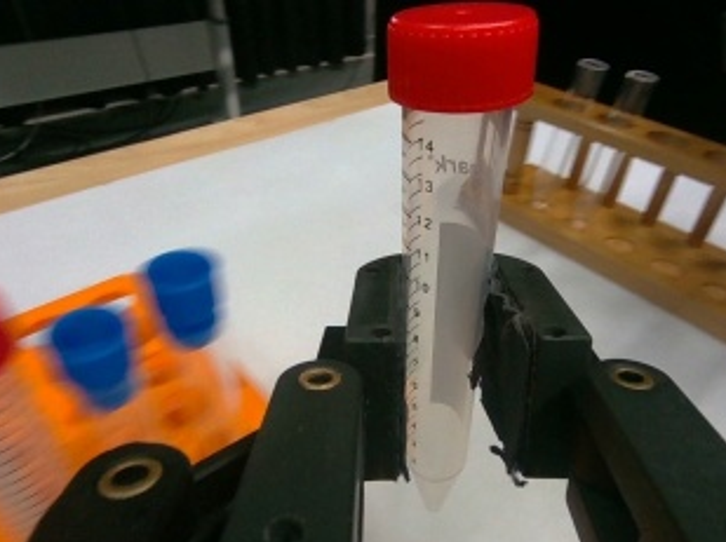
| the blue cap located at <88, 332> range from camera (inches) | 4.1 |
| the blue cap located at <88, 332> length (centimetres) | 2.3 |
